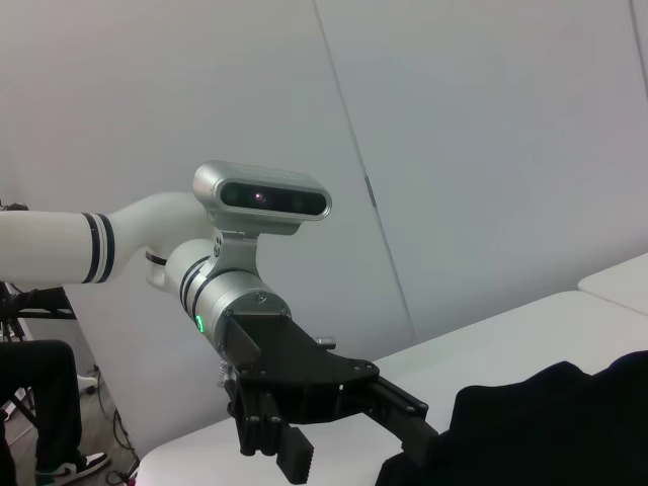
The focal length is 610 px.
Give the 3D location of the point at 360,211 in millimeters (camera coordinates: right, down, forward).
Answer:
(42, -46, 832)

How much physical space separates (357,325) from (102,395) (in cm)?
245.0

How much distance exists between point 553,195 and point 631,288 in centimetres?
16.4

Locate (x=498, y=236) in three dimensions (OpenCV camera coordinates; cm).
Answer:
(23.6, -1.2, 86.0)

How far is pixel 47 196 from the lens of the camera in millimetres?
769

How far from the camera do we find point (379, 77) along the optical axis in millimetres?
791

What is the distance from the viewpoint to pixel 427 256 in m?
0.856

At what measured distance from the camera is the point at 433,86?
801 mm

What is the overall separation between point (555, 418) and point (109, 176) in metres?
0.579

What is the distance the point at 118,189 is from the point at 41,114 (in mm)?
124

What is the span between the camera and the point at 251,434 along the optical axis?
314mm

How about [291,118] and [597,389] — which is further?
[291,118]

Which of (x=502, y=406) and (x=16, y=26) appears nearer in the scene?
(x=502, y=406)

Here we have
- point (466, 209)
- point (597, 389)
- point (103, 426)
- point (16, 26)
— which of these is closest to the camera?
point (597, 389)

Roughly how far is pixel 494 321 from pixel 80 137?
569mm

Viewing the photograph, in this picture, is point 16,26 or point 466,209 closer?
point 16,26

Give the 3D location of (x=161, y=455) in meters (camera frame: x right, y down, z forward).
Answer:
(-0.194, 0.242, 0.711)

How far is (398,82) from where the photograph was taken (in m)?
0.796

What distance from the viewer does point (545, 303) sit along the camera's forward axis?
0.801 metres

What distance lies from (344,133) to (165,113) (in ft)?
0.747

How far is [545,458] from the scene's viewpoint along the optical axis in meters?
0.493

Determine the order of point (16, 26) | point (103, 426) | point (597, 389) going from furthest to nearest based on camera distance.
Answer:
point (103, 426) > point (16, 26) > point (597, 389)

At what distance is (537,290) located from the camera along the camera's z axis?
2.896 feet
